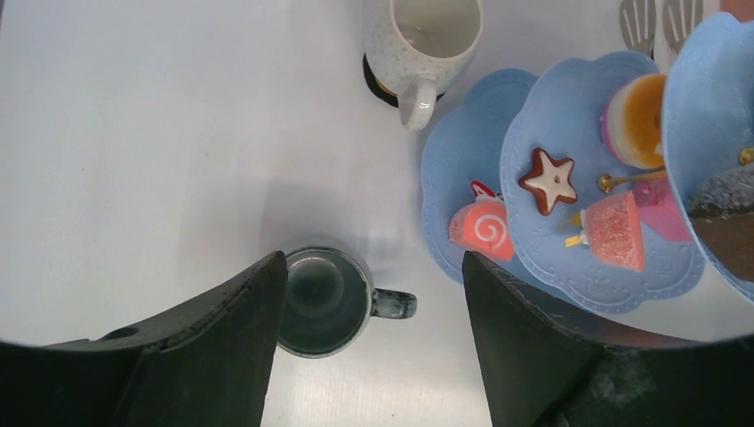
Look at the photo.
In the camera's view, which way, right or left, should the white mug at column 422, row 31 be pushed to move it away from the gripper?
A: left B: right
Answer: B
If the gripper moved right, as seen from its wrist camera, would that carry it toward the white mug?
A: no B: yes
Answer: B
